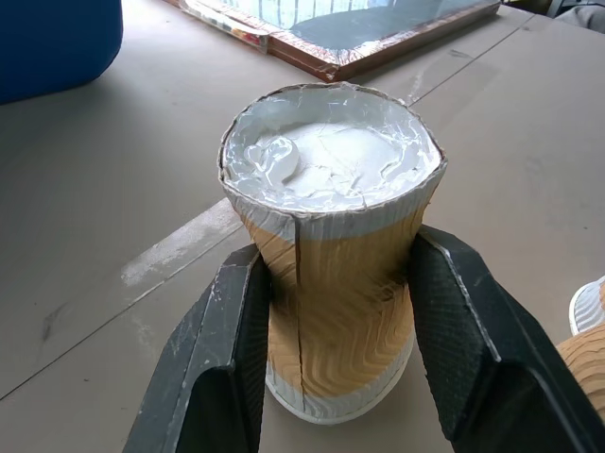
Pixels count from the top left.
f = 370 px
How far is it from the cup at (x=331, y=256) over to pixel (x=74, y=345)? Best guess: 11.7 centimetres.
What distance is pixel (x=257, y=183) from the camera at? 8.8 centimetres, roughly.
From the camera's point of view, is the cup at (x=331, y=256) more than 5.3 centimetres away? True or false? true
